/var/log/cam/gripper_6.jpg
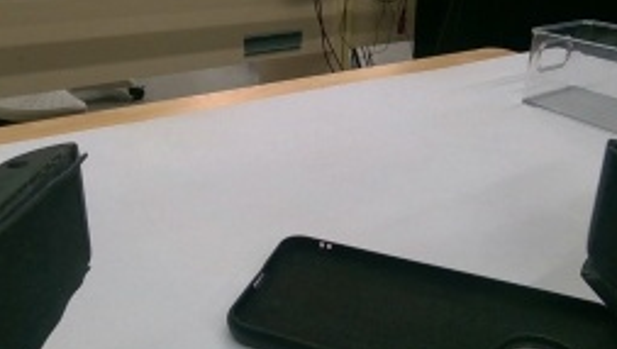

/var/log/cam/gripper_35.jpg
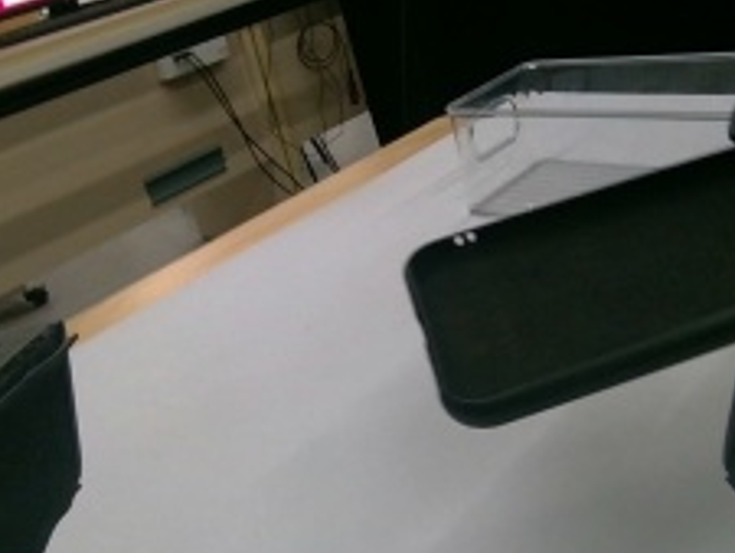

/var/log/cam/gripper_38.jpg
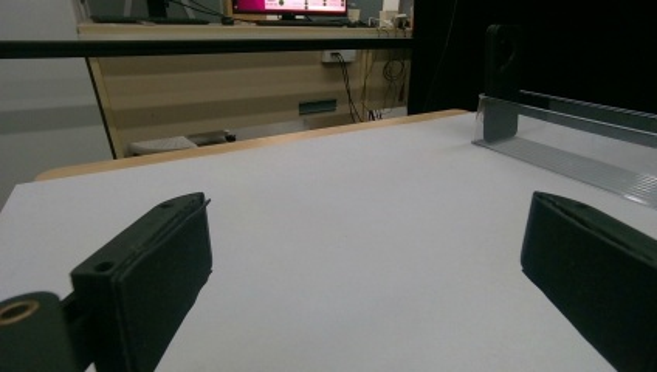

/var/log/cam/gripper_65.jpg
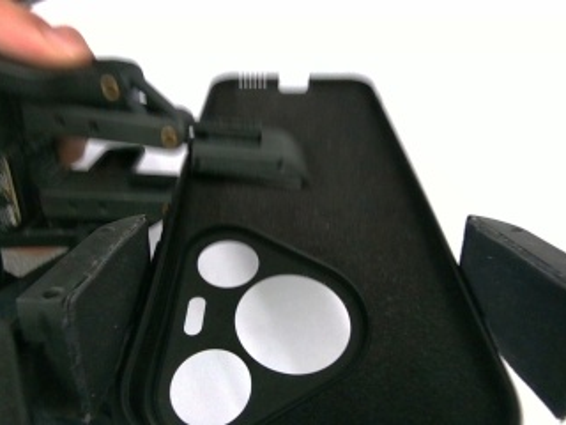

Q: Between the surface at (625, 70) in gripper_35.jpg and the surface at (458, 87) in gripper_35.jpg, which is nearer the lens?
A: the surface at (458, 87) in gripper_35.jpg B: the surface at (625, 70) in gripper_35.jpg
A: B
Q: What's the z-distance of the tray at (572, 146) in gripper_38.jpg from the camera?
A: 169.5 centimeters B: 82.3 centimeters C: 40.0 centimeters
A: C
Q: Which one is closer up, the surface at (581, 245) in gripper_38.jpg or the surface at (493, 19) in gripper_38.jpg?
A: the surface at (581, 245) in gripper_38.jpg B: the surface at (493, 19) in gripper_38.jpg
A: A
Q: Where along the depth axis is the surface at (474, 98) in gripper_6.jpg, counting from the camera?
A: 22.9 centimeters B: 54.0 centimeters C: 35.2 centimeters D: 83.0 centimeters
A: B
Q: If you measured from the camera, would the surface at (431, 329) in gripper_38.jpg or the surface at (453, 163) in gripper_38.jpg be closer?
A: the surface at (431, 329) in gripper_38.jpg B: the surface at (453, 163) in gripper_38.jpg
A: A
